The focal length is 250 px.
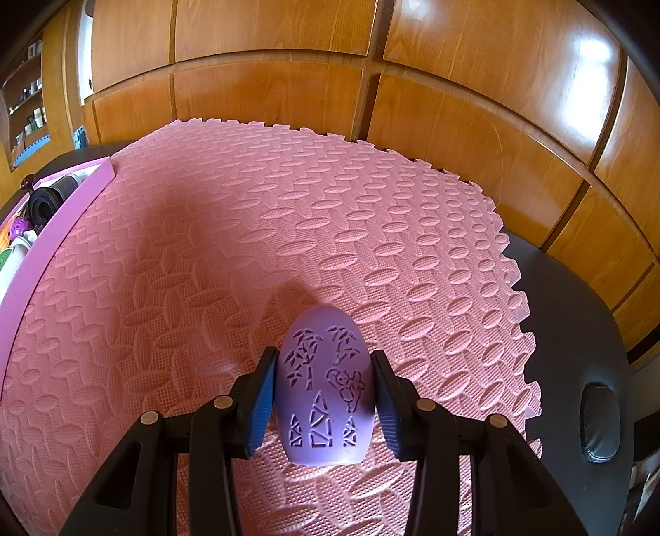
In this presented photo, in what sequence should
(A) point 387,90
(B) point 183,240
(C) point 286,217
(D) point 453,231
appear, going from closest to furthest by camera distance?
(B) point 183,240, (C) point 286,217, (D) point 453,231, (A) point 387,90

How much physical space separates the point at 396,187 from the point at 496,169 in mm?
195

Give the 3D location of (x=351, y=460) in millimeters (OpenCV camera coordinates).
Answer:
(11, 71, 86)

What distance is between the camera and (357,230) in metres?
0.197

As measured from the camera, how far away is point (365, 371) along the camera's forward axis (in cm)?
9.9

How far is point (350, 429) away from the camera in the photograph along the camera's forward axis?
87 mm

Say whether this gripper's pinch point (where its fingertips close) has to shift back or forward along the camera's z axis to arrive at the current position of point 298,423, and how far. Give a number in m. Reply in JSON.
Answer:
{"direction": "back", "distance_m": 0.041}

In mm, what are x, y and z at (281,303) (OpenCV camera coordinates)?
(-25, 9, 147)

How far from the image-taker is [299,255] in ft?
0.566

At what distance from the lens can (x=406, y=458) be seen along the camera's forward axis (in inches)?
2.43

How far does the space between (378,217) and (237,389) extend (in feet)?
0.588

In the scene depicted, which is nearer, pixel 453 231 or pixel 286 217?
pixel 286 217

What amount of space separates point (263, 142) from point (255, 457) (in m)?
0.332

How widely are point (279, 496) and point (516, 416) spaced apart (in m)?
0.149

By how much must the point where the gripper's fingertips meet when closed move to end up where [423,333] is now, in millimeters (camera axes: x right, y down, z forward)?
(60, -8, 19)

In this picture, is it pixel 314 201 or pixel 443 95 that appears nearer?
pixel 314 201

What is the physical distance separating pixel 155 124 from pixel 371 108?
45.9 cm

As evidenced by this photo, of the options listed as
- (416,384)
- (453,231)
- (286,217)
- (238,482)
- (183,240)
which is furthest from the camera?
(453,231)

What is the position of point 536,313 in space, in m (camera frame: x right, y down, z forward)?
(0.202, 0.025, 0.179)

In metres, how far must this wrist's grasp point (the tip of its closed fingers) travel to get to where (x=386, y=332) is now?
0.040

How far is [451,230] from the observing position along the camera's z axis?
0.221 metres

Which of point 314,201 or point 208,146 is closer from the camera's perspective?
point 314,201

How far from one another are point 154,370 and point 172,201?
0.158 m

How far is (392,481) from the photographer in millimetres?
92

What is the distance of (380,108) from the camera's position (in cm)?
28.7

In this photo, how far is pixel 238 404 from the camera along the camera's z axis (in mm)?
76

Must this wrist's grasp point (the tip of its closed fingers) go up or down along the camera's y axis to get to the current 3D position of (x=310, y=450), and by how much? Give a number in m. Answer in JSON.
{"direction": "down", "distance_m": 0.027}
